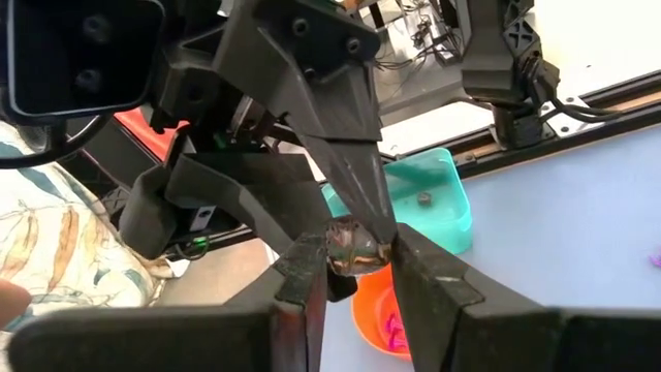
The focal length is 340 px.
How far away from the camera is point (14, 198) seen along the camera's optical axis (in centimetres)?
141.1

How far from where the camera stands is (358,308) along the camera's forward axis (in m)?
0.361

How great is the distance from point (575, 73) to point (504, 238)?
0.310 meters

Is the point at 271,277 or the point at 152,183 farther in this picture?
the point at 152,183

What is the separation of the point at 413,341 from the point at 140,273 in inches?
80.99

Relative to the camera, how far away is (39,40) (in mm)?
89

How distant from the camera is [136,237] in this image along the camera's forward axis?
0.148 meters

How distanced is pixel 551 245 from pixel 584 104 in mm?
210

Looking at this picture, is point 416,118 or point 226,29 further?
point 416,118

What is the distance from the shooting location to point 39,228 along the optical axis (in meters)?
1.463

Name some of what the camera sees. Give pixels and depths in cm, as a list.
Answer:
- orange bowl (377, 309): 38.2 cm
- green tray (439, 207): 45.3 cm

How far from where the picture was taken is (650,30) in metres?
0.496

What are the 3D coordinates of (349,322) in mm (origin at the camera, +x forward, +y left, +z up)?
(397, -27, -165)

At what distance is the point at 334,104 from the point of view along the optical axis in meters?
0.106

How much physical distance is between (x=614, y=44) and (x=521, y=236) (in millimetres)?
376

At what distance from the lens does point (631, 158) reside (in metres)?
0.379

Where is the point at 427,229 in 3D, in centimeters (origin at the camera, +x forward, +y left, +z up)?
(37.8, -11.3, -5.1)
